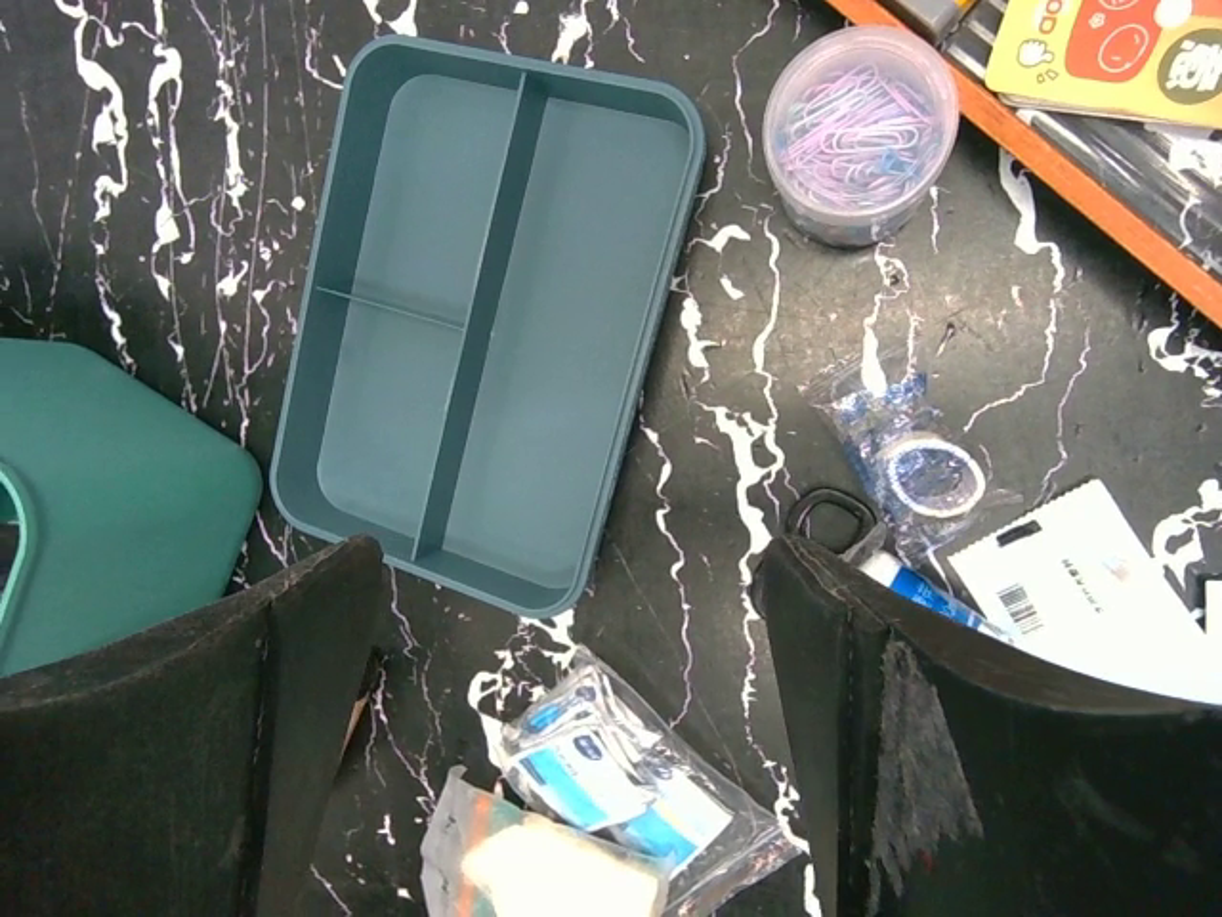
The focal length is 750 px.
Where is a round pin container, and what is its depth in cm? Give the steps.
Pixel: (863, 109)
Opposite edges: (777, 80), (932, 181)
Apparent size = √((932 - 777)² + (181 - 80)²) = 185 px
Real size ≈ 5.9 cm
Depth = focal length · real size / apparent size = 750 · 5.9 / 185 = 23.9 cm
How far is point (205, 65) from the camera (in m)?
0.360
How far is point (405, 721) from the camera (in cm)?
36.8
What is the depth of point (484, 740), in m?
0.358
